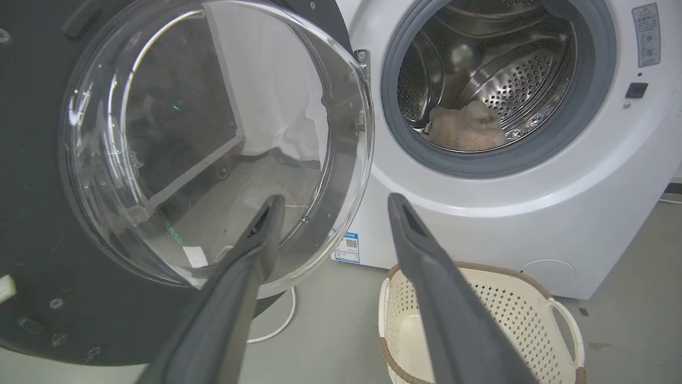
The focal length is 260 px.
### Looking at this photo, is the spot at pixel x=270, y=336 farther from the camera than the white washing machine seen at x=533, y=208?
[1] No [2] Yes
[2]

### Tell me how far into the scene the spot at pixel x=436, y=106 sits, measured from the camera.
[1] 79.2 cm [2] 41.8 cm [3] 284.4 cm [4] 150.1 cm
[1]

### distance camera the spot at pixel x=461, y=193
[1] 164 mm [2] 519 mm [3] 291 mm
[2]

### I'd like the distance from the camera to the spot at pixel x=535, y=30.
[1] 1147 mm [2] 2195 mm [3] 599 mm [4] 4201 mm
[3]

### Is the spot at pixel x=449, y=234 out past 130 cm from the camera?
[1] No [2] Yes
[1]

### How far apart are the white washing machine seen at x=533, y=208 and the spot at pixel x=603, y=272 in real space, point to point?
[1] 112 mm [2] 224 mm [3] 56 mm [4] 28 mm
[2]

